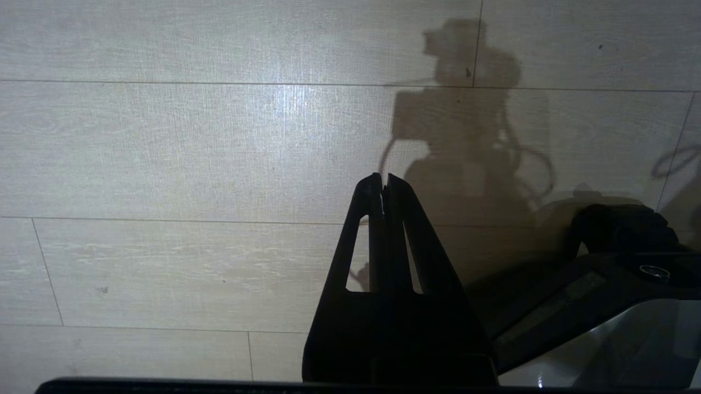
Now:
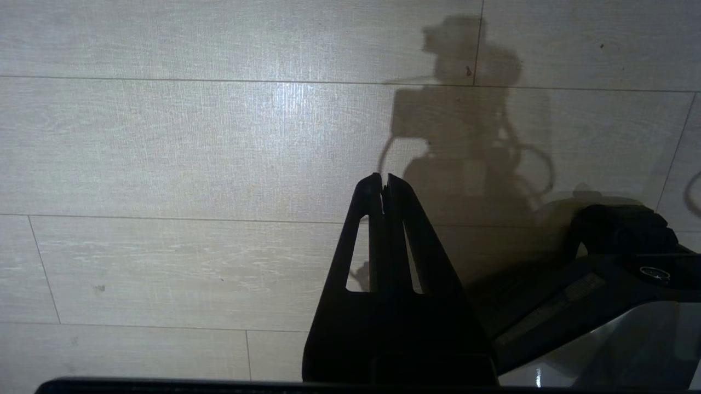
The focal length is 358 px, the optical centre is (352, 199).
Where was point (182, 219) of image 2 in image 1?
[184, 221]
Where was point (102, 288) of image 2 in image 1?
[104, 290]
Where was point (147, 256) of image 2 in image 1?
[149, 258]
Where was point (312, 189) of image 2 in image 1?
[313, 190]
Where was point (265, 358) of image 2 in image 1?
[267, 359]
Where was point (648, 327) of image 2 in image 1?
[648, 325]
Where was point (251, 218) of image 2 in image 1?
[253, 220]
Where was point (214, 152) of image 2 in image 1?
[216, 155]
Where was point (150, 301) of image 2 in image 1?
[153, 303]
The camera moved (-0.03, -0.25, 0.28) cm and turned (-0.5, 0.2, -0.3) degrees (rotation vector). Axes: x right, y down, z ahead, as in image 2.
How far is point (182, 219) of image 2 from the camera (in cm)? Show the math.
Match in image 1: (184, 221)
Lens distortion: small
Corrected for the turn = (184, 221) rotated by (0.5, -0.2, 0.3) degrees = (182, 217)
Disparity in y = 217 - 219 = -2 px, too small to triangulate
Estimated depth: about 52.5 cm
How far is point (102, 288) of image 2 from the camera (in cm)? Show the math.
Match in image 1: (104, 290)
Lens distortion: small
Corrected for the turn = (104, 290) rotated by (0.5, -0.2, 0.3) degrees = (102, 286)
Disparity in y = 286 - 288 = -2 px, too small to triangulate
Estimated depth: about 56.8 cm
